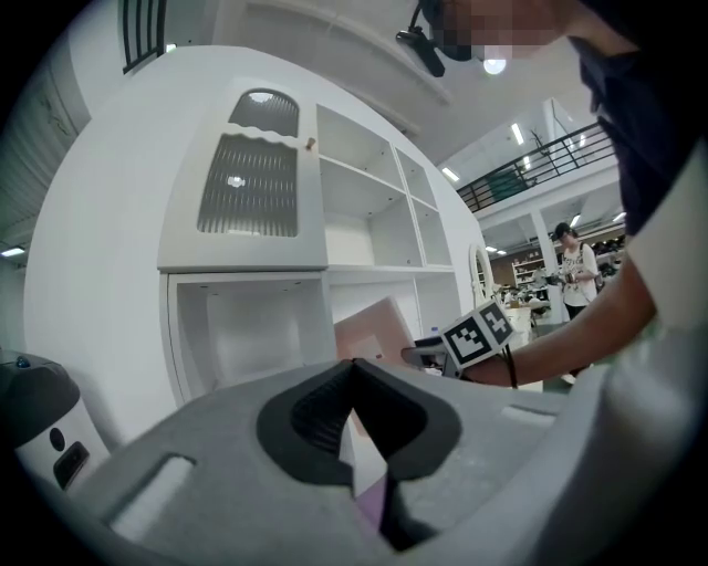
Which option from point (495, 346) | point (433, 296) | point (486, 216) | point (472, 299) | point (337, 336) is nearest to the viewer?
point (495, 346)

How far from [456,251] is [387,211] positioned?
102.6cm

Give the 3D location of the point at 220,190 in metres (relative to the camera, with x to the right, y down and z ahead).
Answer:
(-0.241, -0.161, 0.236)

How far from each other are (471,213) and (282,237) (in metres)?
2.73

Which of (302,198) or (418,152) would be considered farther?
(418,152)

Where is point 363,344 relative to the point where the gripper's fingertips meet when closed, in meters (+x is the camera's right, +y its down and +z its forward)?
(0.016, 0.100, 0.267)

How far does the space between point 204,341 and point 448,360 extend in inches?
19.55

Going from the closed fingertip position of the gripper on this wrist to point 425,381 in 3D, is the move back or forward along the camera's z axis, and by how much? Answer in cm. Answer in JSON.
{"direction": "back", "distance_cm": 4.1}

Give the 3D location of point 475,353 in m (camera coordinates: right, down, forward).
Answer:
(0.160, 0.097, 0.180)

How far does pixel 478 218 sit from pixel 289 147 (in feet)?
15.16

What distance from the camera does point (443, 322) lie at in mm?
803

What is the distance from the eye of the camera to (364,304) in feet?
2.39

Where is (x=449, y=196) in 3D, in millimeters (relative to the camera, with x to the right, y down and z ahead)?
(1102, -949, 1640)

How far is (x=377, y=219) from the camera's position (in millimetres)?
746

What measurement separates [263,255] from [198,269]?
0.11 metres

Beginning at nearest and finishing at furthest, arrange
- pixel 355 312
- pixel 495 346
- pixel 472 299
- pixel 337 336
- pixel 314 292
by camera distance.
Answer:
pixel 495 346 < pixel 314 292 < pixel 337 336 < pixel 355 312 < pixel 472 299

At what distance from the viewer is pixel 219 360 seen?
0.37 metres

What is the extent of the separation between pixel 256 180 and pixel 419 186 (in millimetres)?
884

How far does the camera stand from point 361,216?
2.468 ft

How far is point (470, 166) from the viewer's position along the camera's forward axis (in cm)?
346.8

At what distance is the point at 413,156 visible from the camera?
1.38m

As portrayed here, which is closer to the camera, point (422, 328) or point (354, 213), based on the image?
point (354, 213)

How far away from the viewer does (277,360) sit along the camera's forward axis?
18.23 inches

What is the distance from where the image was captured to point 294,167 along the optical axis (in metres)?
0.33

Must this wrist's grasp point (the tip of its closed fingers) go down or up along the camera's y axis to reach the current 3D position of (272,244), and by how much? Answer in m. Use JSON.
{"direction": "up", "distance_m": 0.114}

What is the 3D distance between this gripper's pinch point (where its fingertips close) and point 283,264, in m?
0.23

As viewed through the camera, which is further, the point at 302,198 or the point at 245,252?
the point at 302,198
